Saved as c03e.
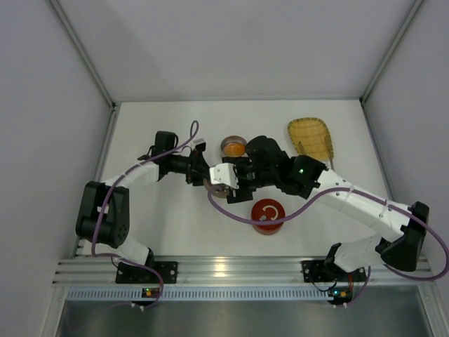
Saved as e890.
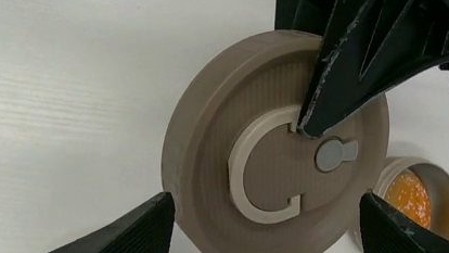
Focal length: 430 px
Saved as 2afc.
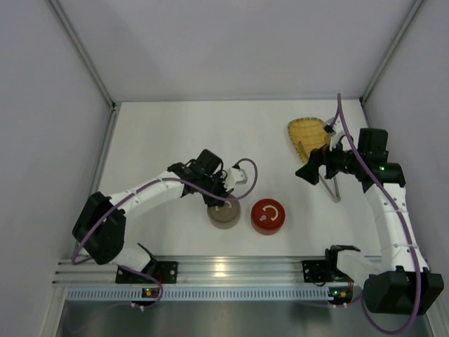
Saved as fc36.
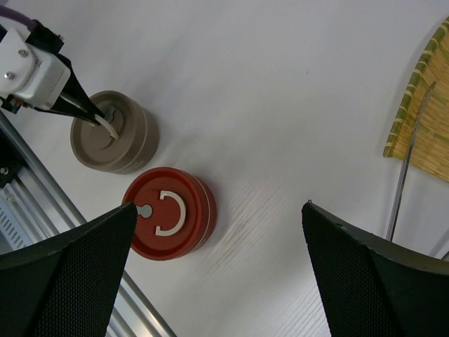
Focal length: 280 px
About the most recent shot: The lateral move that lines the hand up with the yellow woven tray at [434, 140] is 23.5 cm right.
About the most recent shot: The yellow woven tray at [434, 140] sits 29.9 cm from the camera.
